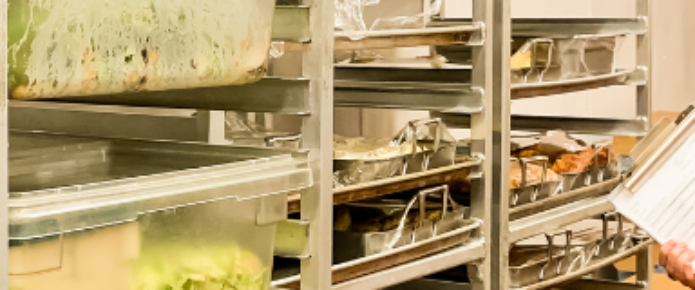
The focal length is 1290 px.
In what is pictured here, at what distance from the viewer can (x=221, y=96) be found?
6.82ft

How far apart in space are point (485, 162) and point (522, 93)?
10.9 inches

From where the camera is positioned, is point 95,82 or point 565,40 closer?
point 95,82

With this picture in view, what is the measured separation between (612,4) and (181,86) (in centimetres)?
279

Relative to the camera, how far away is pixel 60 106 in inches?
87.5

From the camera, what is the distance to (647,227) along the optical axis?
2.37 meters

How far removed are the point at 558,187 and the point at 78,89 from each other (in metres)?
1.52

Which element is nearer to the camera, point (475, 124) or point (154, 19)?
point (154, 19)

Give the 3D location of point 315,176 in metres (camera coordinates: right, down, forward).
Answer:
(-0.05, 0.05, 2.00)

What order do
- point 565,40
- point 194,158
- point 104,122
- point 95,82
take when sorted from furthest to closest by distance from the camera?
point 565,40 > point 104,122 > point 194,158 > point 95,82

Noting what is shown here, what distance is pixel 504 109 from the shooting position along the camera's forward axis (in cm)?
259

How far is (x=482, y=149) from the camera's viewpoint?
8.44 feet

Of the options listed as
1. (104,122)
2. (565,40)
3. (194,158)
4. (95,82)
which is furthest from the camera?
(565,40)

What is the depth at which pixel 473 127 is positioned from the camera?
8.49 ft

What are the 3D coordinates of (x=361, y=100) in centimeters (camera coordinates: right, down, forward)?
(3, -9, 265)

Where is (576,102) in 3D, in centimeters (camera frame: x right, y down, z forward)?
(72, -14, 421)

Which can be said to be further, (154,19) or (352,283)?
(352,283)

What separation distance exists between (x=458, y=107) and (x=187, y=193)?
95 cm

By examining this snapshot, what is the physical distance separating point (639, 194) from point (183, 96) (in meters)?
0.85

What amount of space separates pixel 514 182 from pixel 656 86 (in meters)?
1.96

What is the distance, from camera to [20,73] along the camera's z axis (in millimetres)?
1534

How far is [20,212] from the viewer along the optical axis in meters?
1.48

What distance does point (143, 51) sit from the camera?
1714 mm
